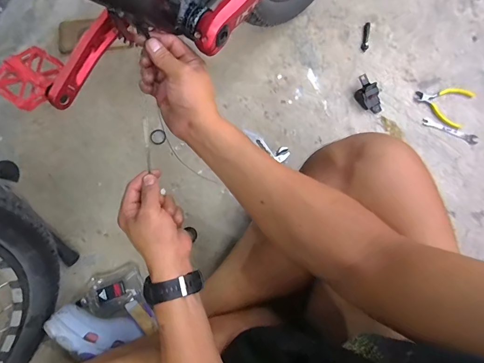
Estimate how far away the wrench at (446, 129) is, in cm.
69.5
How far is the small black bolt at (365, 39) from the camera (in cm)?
74.7
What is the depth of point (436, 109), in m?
0.70
